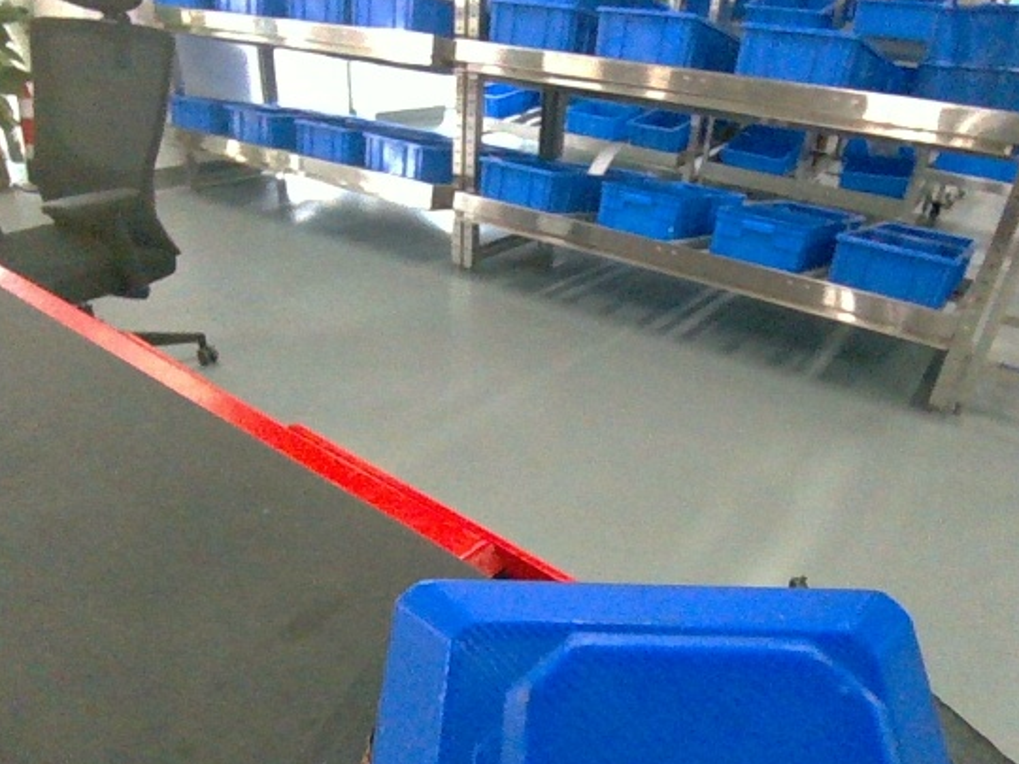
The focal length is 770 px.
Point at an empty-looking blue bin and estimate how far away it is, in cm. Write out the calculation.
Pixel: (584, 738)
Endpoints: (376, 737), (942, 737)
Apparent size = 942 - 376 = 566 px
True size ≈ 4.9 cm
Depth = focal length * true size / apparent size = 770 * 4.9 / 566 = 6.7 cm
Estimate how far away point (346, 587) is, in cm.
47.5
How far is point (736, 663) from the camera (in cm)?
6.6
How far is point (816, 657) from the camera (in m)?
0.067
